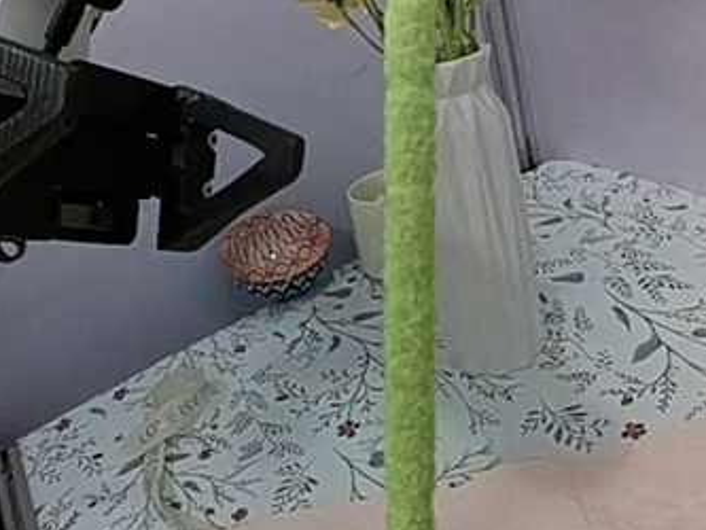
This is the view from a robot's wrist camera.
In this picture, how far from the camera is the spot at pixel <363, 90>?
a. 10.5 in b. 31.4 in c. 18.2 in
b.
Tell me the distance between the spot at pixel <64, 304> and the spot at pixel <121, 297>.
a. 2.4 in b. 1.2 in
a.
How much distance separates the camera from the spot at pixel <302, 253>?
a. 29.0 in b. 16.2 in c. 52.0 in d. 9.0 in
a.
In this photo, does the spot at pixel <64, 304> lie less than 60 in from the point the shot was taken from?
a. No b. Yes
b.
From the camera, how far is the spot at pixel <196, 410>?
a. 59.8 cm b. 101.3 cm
a.
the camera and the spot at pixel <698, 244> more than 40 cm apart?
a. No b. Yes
b.
